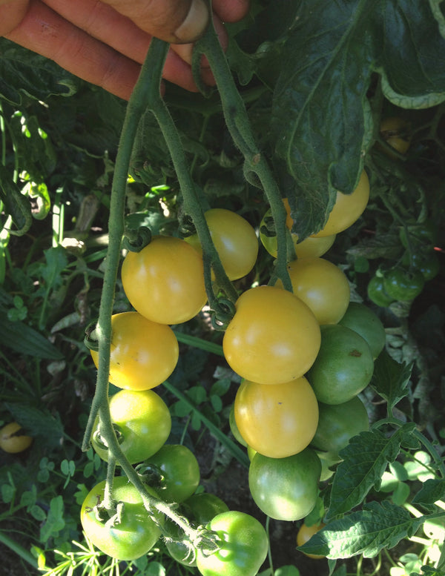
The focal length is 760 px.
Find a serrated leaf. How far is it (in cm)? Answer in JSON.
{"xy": [363, 531], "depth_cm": 27.3}
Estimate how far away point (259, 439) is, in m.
0.267
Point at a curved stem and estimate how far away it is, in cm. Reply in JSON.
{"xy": [247, 141], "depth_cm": 26.2}
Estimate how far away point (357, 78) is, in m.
0.250
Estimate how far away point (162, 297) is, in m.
0.263
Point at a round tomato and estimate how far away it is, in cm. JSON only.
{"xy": [271, 336], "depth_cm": 24.9}
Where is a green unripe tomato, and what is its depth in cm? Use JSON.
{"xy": [340, 365], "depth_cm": 27.3}
